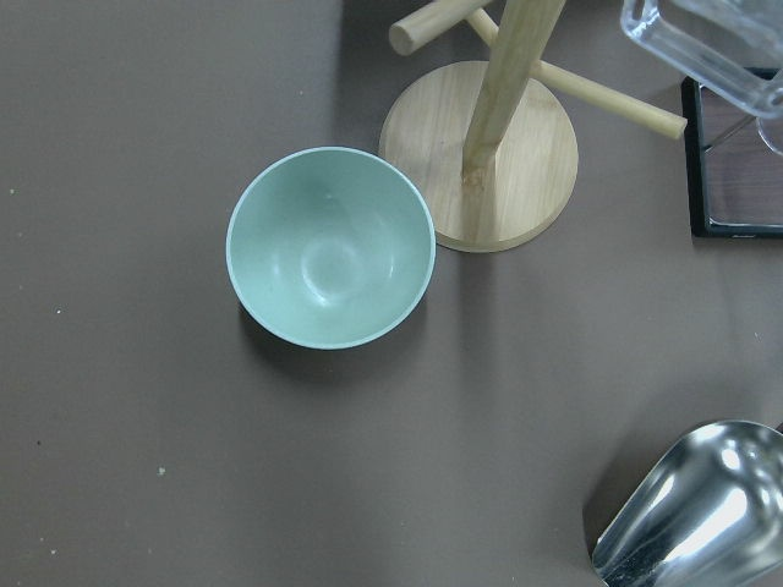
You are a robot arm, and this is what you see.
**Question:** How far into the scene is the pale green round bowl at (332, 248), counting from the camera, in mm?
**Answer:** 416 millimeters

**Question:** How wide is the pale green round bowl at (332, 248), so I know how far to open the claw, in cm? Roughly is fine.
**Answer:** 14 centimeters

